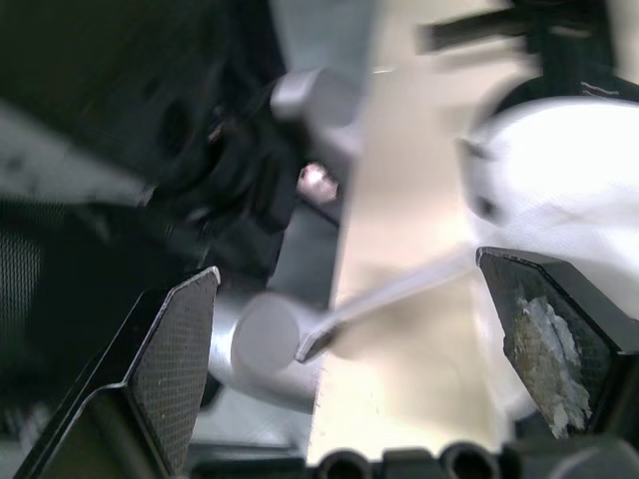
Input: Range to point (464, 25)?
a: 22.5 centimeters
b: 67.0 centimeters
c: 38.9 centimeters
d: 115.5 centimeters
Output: a
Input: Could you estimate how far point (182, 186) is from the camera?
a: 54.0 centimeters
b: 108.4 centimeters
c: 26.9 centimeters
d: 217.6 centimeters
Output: c
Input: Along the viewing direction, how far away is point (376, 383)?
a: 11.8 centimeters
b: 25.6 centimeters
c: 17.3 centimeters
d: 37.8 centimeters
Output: c
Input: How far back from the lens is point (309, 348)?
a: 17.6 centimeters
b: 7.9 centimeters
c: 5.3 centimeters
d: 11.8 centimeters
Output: a
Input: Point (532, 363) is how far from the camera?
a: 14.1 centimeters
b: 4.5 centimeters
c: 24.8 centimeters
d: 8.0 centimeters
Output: d
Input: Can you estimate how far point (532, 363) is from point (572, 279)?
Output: 1.9 centimeters
